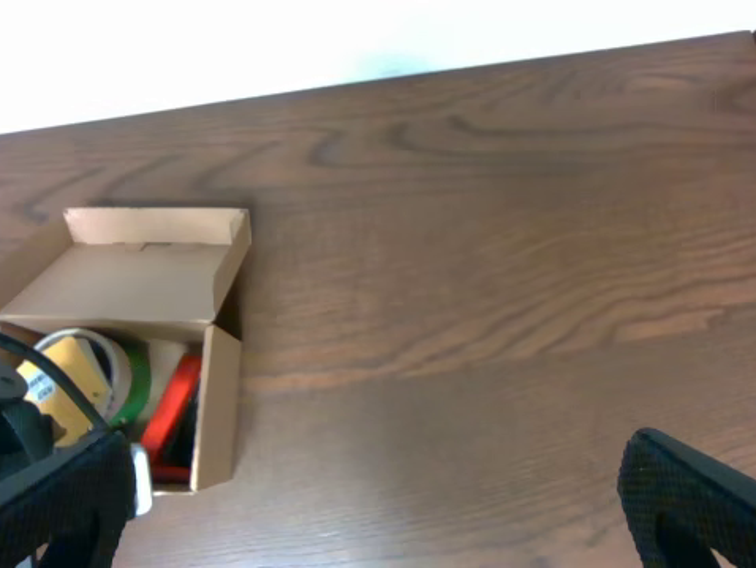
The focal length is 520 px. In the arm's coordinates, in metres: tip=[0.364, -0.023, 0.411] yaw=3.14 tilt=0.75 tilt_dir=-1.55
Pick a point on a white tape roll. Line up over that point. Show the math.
White tape roll: pixel (119, 378)
Where the gripper would land: (385, 454)
Gap right in the image: about -0.232 m
Gap up in the image: about 0.063 m
Image right, in the arm's axes = (cos(yaw), sin(yaw)) = (cos(3.14), sin(3.14)) = (-1.000, 0.002)
Image up, in the arm's axes = (-sin(yaw), cos(yaw)) = (-0.002, -1.000)
Move = gap right * image right + gap up * image up = -0.232 * (-1.000, 0.002) + 0.063 * (-0.002, -1.000) = (0.232, -0.063) m
Target = tip + move = (0.364, -0.023) + (0.232, -0.063) = (0.596, -0.086) m
Distance to move = sqrt(0.232^2 + (-0.063)^2) = 0.240 m
Lined up before moving (within 0.02 m)? 0.240 >= 0.02, so no
